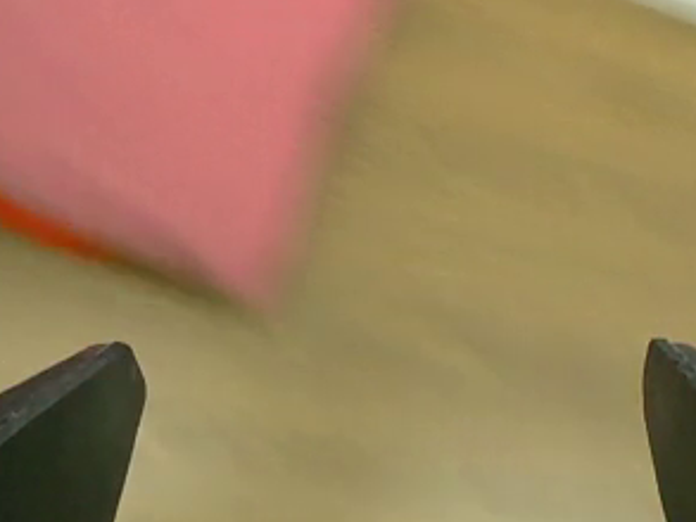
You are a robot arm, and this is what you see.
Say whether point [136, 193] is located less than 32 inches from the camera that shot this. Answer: Yes
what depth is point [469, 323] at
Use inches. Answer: 17.5 inches
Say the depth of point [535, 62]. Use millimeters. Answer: 493 millimeters
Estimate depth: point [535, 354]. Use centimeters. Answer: 44.8 centimeters
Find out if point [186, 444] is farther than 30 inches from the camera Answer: No
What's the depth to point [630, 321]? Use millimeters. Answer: 464 millimeters
